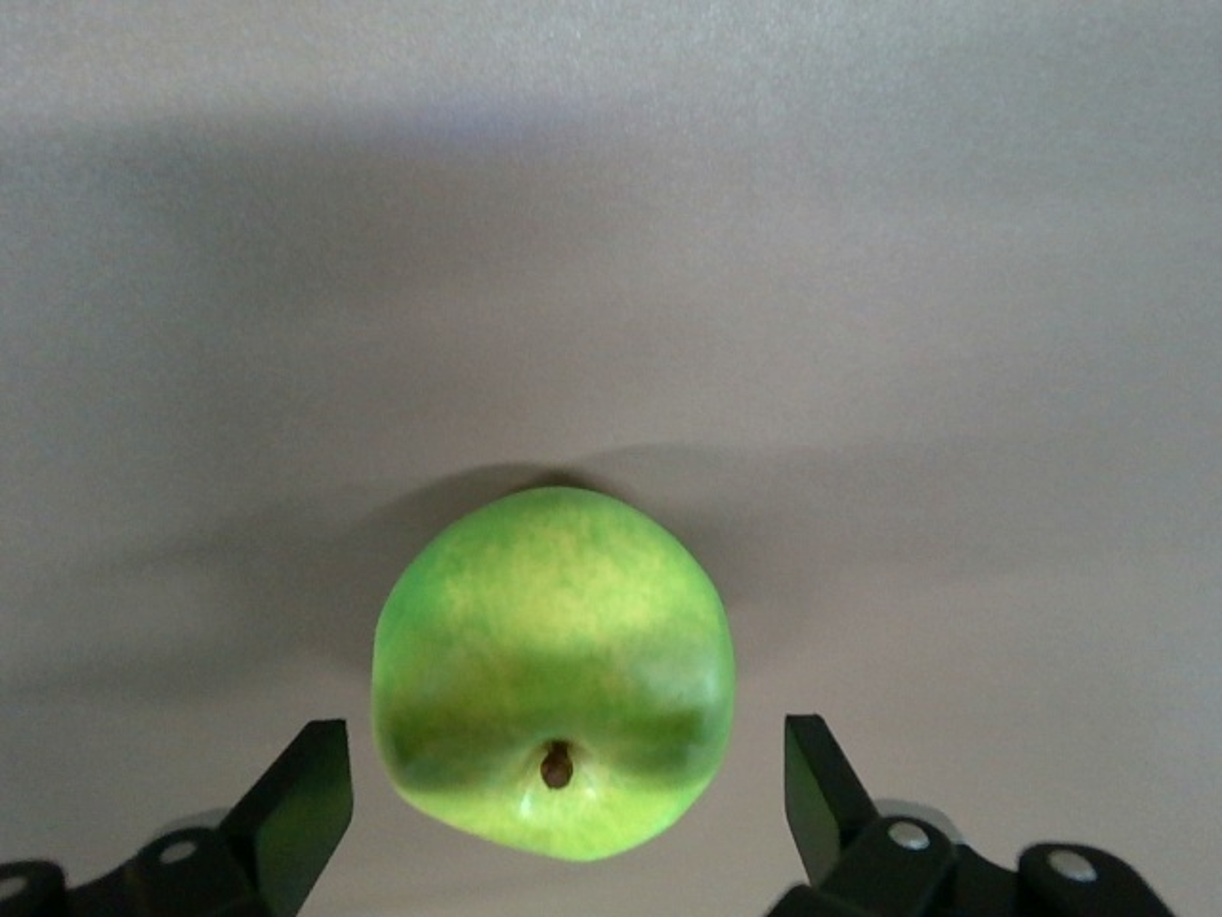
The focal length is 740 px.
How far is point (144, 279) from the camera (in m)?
0.16
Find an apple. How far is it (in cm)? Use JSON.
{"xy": [554, 654], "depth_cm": 14.1}
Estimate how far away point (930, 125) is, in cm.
16.1
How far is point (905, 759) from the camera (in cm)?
25.2
